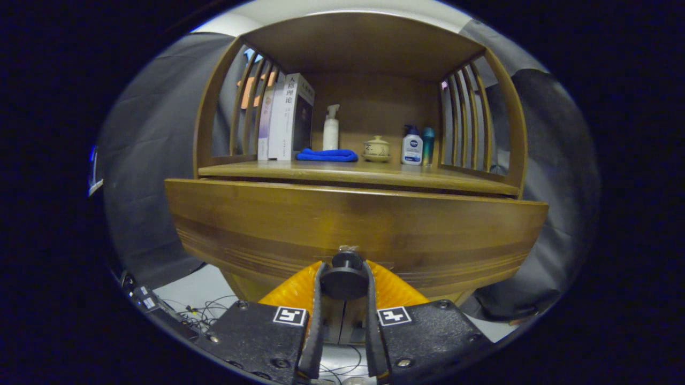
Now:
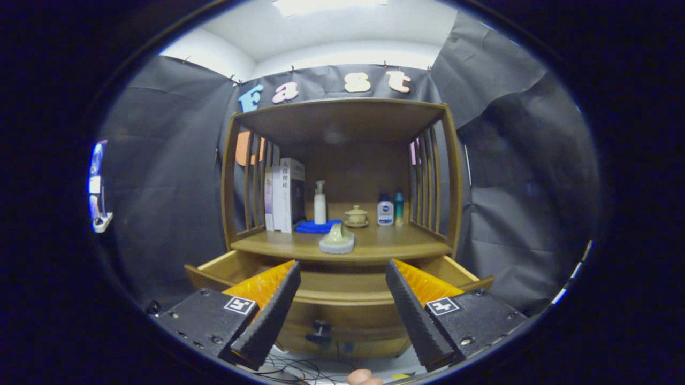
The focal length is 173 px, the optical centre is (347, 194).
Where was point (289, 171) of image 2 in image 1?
[296, 87]
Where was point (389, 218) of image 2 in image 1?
[417, 156]
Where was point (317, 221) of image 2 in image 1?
[326, 150]
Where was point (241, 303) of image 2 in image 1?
on the gripper
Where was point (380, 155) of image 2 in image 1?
[407, 87]
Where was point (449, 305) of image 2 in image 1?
on the gripper
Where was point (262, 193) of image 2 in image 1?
[258, 115]
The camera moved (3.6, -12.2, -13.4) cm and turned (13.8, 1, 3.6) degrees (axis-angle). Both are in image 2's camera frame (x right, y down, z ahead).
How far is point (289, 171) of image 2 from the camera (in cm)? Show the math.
Same point in image 1: (296, 87)
Lens distortion: too large to triangulate
Estimated depth ~ 51.8 cm
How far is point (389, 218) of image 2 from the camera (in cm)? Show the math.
Same point in image 1: (417, 156)
Lens distortion: too large to triangulate
Estimated depth ~ 62.6 cm
